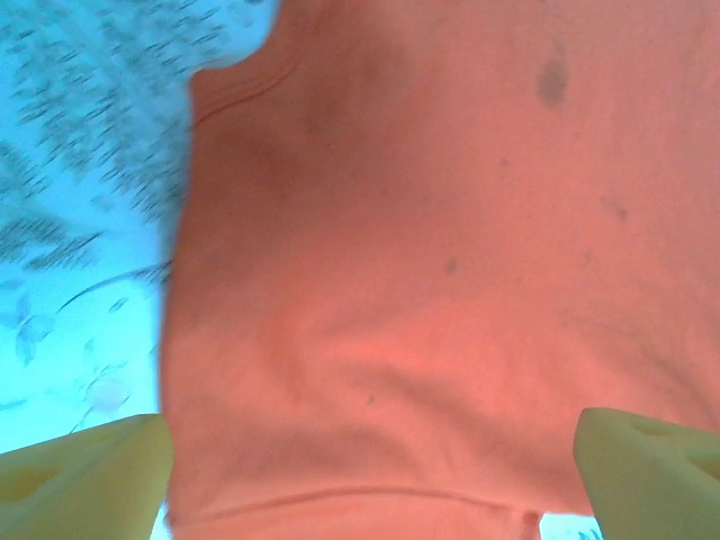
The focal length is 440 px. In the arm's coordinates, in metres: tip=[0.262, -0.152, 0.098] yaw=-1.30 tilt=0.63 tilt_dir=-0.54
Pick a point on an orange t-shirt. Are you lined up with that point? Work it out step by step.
Orange t-shirt: at (448, 241)
Where the gripper would land if lowered vertically: (268, 354)
Offset right in the picture ~ 0.085 m
Offset up in the picture ~ 0.043 m
Picture right, in the arm's axes = (cos(yaw), sin(yaw)) = (cos(-1.30), sin(-1.30)) = (0.267, -0.964)
Picture up, in the arm's axes = (-sin(yaw), cos(yaw)) = (0.964, 0.267)
Move = offset right * picture right + offset up * picture up = 0.085 * (0.267, -0.964) + 0.043 * (0.964, 0.267) = (0.064, -0.070) m
New position = tip + move = (0.262, -0.152) + (0.064, -0.070) = (0.326, -0.222) m
Distance to move = sqrt(0.064**2 + (-0.070)**2) = 0.095 m
Lined up (within 0.02 m)? 0.095 >= 0.02, so no
